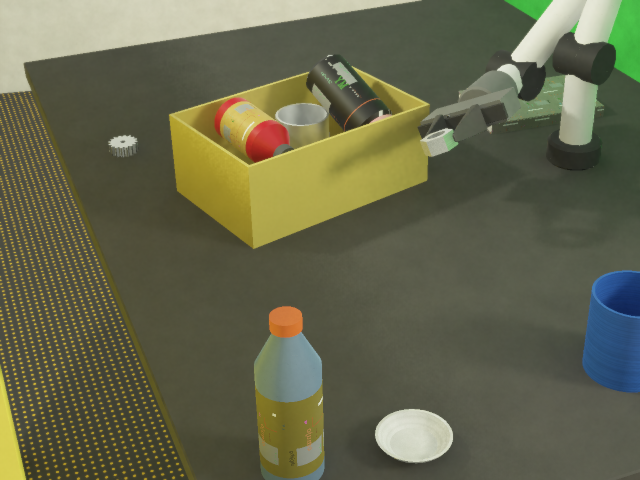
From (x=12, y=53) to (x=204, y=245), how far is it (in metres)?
2.907

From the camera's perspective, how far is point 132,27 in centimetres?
407.5

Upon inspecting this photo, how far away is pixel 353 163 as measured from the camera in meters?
1.450

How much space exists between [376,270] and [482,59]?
2.363 ft

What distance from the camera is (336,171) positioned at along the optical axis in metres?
1.437

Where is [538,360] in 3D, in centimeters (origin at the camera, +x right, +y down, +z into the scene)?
(24.2, 13.4, 119.3)

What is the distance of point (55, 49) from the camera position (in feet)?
13.348

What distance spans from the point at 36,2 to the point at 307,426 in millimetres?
3314

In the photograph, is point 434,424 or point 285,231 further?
point 285,231

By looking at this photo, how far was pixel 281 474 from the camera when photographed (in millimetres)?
1023

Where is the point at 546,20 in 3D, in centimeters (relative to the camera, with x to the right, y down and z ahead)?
(31.9, -31.0, 151.7)

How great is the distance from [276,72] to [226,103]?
44.0 cm

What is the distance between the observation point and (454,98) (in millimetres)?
1795

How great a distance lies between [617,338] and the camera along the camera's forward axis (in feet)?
3.656

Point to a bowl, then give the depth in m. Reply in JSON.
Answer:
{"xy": [414, 435], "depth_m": 1.088}

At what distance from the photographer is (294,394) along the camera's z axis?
0.971 meters

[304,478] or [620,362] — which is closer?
[304,478]

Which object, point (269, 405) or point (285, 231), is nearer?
point (269, 405)
